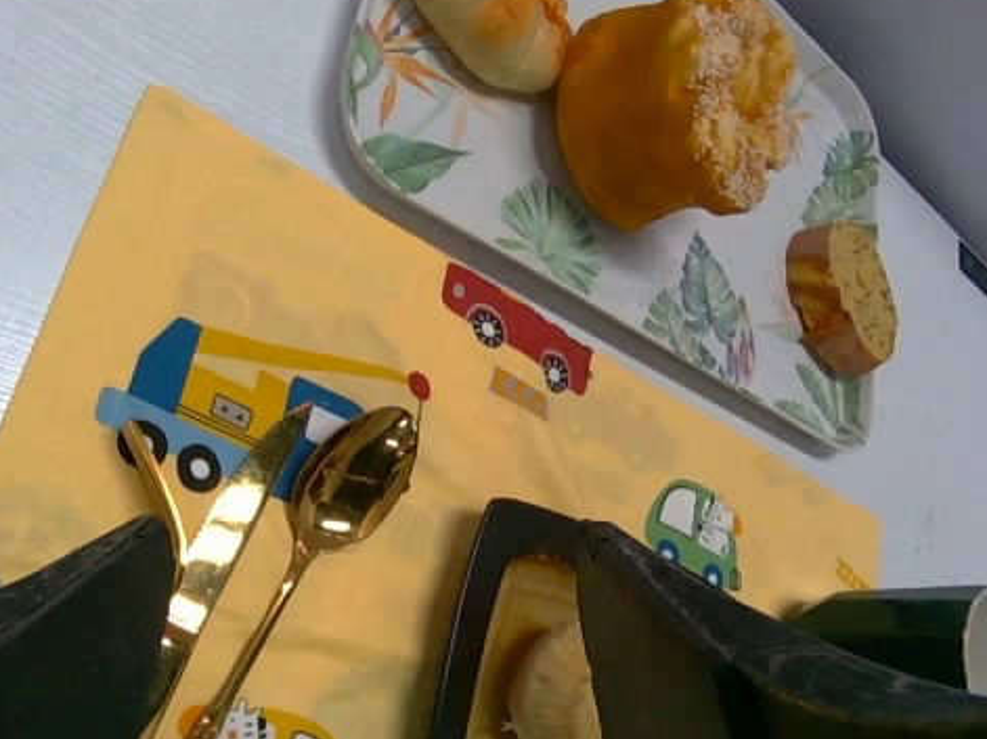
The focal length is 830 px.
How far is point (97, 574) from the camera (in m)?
0.112
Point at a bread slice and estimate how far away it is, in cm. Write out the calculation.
Location: (832, 264)
Edge pixels: (820, 226), (865, 373)
Apparent size = √((865 - 820)² + (373 - 226)²) = 154 px
Physical size ≈ 10.5 cm
Distance from the camera = focal length · physical size / apparent size = 830 · 10.5 / 154 = 56.6 cm
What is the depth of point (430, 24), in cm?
40.3
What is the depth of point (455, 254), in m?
0.401
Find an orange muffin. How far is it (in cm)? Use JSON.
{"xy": [671, 91], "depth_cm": 37.1}
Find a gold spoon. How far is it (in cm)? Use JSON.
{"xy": [355, 478], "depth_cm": 32.3}
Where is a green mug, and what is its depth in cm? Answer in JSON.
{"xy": [964, 637], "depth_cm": 41.0}
